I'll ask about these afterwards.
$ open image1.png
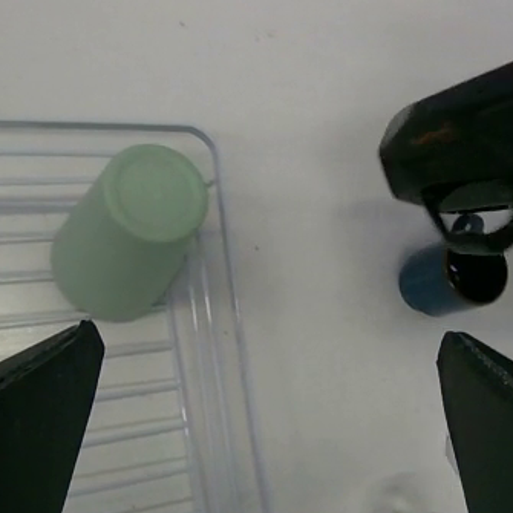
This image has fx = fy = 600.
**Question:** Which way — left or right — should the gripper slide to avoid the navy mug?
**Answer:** Left.

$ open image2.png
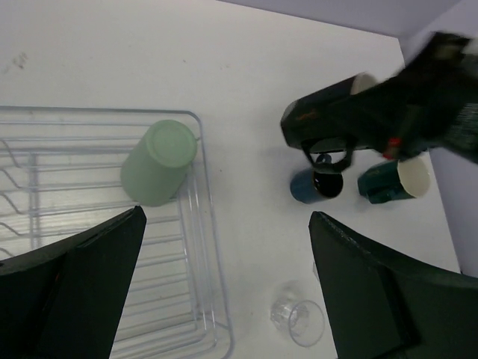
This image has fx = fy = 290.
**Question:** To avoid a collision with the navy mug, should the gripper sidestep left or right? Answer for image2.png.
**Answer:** Left.

